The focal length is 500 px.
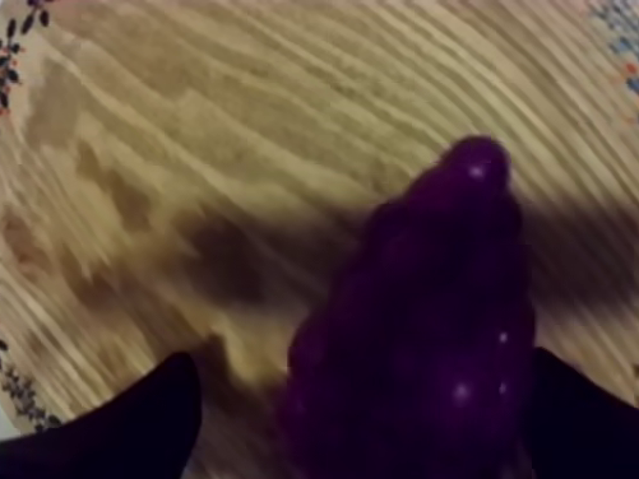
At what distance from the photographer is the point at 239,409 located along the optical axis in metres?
0.18

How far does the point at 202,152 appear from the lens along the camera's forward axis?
0.569 feet

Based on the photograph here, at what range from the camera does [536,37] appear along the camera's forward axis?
14.2 cm

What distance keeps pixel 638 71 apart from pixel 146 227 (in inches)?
7.38

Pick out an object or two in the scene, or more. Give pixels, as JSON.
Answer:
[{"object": "grapes", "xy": [430, 333]}]

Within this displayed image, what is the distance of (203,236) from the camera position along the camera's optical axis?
0.581 ft

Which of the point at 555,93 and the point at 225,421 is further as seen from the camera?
the point at 225,421

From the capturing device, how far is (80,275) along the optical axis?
0.623 feet

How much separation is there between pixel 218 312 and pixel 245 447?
5.8cm

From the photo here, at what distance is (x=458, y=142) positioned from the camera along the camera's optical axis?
153 mm

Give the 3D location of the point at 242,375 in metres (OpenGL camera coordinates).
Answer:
(-0.029, -0.052, -0.182)

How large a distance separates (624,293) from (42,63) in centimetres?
24.9

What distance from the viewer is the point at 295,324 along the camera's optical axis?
0.572 ft

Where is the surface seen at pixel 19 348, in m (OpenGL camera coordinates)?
(-0.146, -0.052, -0.203)

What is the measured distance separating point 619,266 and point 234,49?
15.5 centimetres

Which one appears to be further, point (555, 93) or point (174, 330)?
point (174, 330)

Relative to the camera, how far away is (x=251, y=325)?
178 millimetres

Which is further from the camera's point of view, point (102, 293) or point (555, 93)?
point (102, 293)
